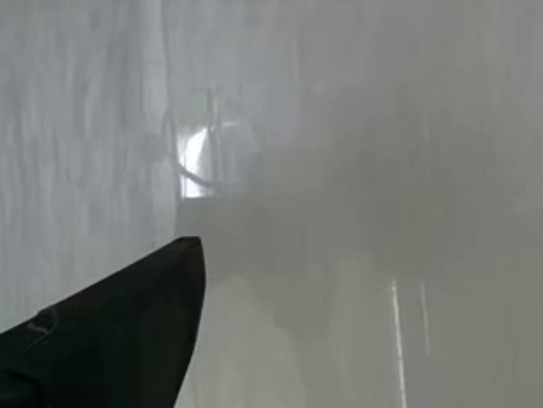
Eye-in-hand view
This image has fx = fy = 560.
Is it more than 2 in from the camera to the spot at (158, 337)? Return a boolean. True
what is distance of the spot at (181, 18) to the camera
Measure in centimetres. About 22.8 cm
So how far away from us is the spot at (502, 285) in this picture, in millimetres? About 230 mm
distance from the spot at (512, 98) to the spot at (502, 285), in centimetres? About 7.9 cm
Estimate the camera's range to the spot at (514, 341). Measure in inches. About 9.1 in
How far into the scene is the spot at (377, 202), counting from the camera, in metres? About 0.230 m
